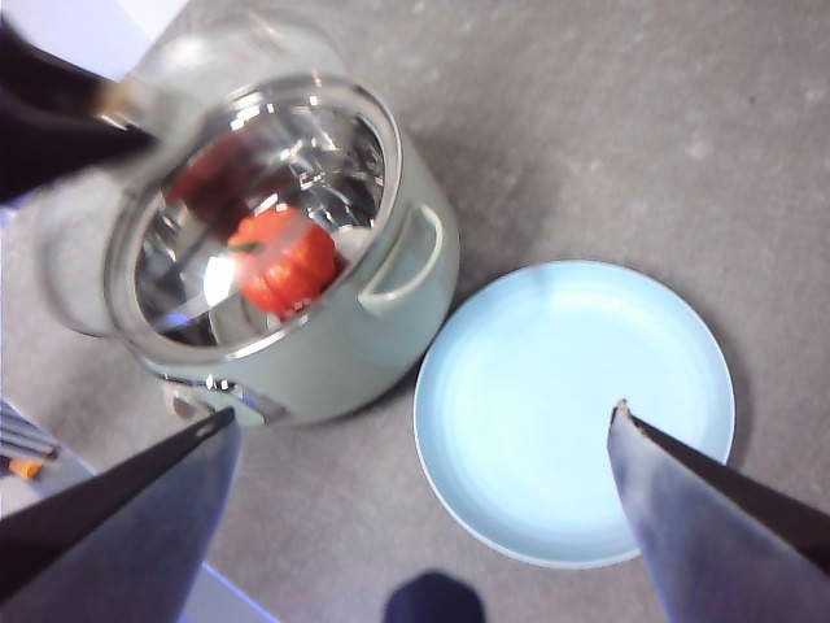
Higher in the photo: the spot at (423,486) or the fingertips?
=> The fingertips.
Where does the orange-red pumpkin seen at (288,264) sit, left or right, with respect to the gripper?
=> Left.
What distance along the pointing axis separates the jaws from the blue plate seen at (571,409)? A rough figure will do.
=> 9 in forward.
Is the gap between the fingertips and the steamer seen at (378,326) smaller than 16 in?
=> yes
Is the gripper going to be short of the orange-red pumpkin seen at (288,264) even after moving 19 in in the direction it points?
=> no
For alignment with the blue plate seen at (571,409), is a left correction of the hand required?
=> no
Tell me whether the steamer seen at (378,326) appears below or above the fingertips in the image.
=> Above.
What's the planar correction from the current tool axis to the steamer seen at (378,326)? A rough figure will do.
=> 1 in left; 3 in down.
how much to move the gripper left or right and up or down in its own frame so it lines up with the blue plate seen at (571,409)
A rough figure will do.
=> 4 in right; 5 in down.
